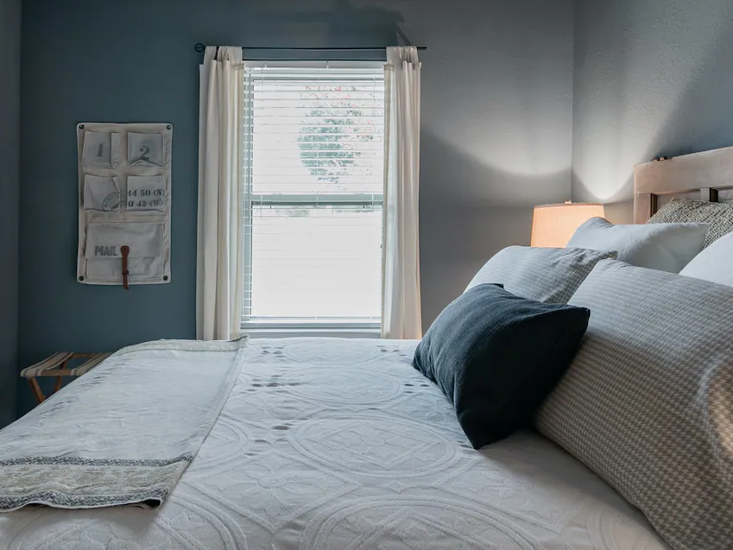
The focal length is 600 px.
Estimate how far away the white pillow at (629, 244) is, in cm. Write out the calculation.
Opposite edges: (567, 242), (701, 248)
Actual size ≈ 38.1 cm
Apparent size = √((701 − 567)² + (248 − 242)²) = 134 px
Depth = focal length × actual size / apparent size = 600 × 38.1 / 134 = 170.6 cm
